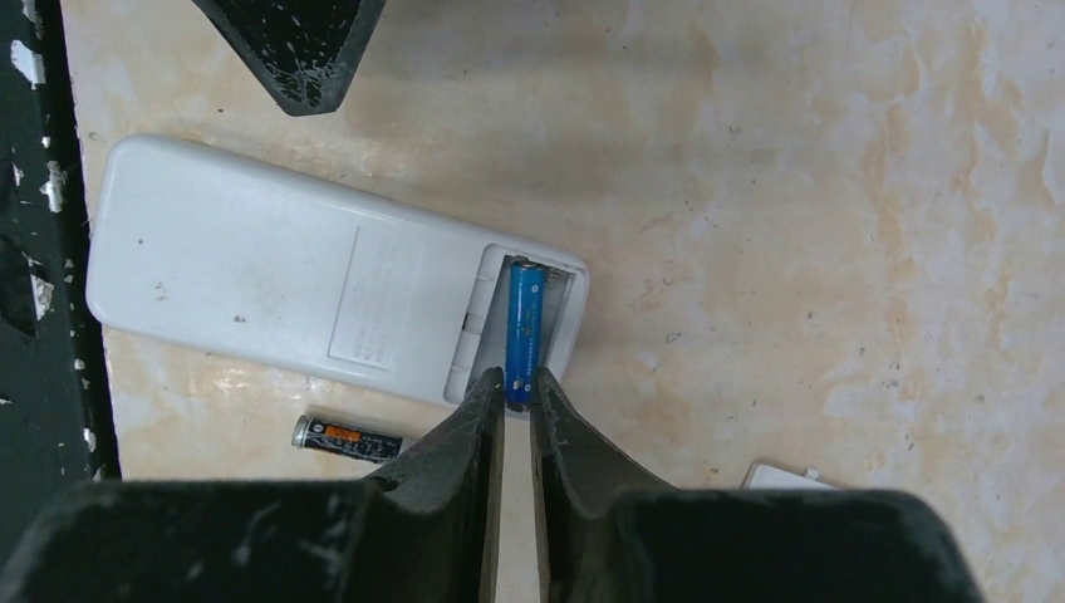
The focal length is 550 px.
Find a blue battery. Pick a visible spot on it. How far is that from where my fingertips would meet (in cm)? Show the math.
Where the fingertips would meet: at (518, 380), depth ≈ 14.9 cm
Blue battery: at (526, 273), depth ≈ 15.5 cm
Ahead = object depth - fingertip depth = 15.5 - 14.9 = 0.6 cm
Right of the fingertips ≈ 0.2 cm
Down from the fingertips ≈ -3.0 cm
Total distance = √(ahead² + right² + down²) = √(0.6² + 0.2² + (-3.0)²) = 3.1 cm
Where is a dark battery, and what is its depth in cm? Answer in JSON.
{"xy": [319, 434], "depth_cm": 16.7}
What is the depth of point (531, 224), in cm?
16.9
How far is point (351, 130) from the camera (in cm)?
15.7
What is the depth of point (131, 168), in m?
0.139
